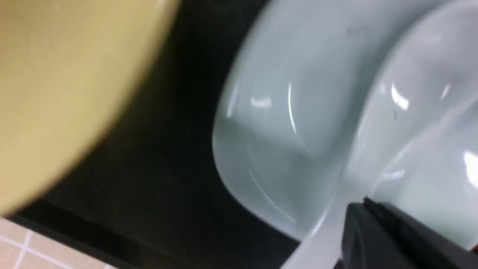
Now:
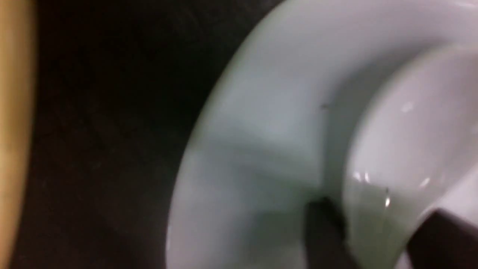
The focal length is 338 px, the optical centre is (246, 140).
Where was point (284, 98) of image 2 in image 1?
[308, 22]
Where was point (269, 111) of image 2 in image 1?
[295, 32]
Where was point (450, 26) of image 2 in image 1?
out of view
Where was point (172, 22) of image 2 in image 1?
out of view
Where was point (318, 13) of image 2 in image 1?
out of view
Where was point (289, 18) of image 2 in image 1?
out of view
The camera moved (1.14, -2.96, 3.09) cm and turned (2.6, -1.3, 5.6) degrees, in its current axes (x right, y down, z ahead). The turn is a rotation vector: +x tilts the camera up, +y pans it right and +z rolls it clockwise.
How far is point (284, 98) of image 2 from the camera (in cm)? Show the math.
In image 1: (308, 22)
Lens distortion: small
Without the rotation = (308, 22) rotated by (-2.6, 1.3, -5.6) degrees = (304, 33)
Disparity in y = 33 - 98 = -65 px
Pixels from centre = 33 - 140 = -107 px
Depth = (focal length · move down - pixels from centre · move ahead) / disparity = (338 · (-2.96) - (-107) · 3.09) / (-65) = (-1000.48 - (-330.63)) / (-65) = -669.85 / (-65) = 10.3 cm
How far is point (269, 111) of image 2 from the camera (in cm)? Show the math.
In image 1: (295, 32)
Lens distortion: small
Without the rotation = (295, 32) rotated by (-2.6, 1.3, -5.6) degrees = (292, 44)
Disparity in y = 44 - 111 = -67 px
Pixels from centre = 44 - 140 = -96 px
Depth = (focal length · move down - pixels from centre · move ahead) / disparity = (338 · (-2.96) - (-96) · 3.09) / (-67) = (-1000.48 - (-296.64)) / (-67) = -703.84 / (-67) = 10.5 cm
